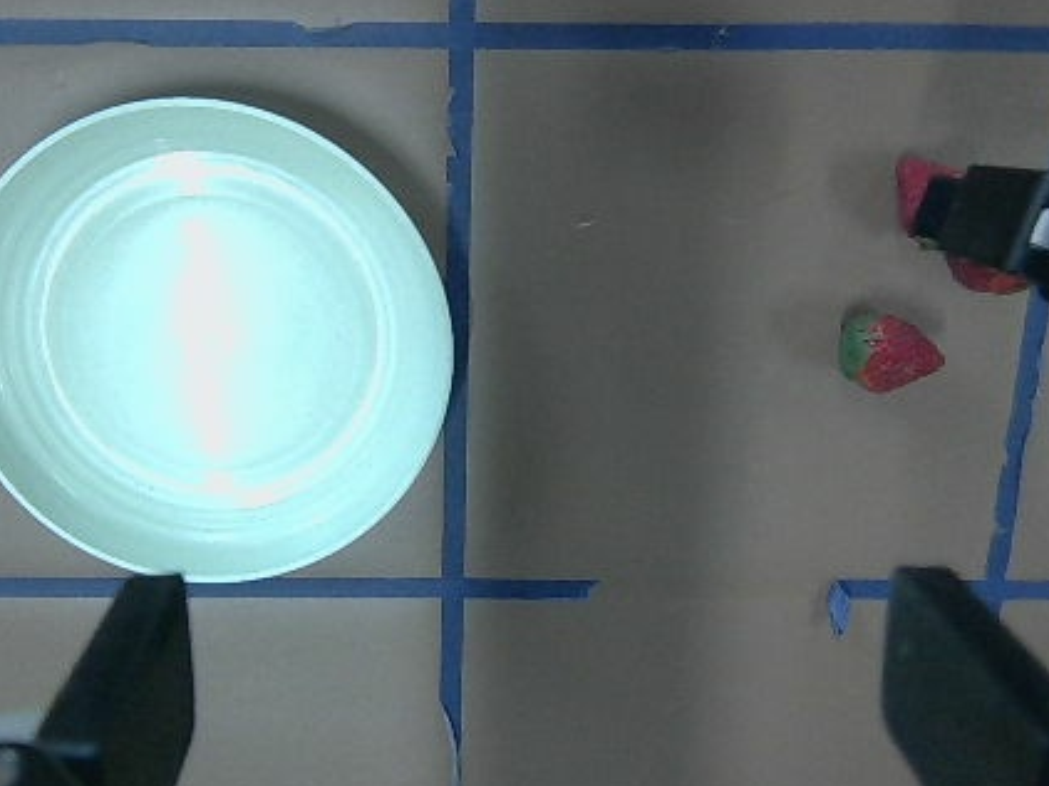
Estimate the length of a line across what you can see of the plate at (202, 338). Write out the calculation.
Actual size ≈ 19.6 cm
Edges: (198, 100), (198, 578)
Size in pixels = 578 - 100 = 478 px
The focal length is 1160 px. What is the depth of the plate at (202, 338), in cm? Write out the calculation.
Depth = focal length * actual size / size in pixels = 1160 * 19.6 / 478 = 47.6 cm
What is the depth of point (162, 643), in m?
0.13
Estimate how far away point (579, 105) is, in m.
0.45
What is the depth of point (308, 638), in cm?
51.6
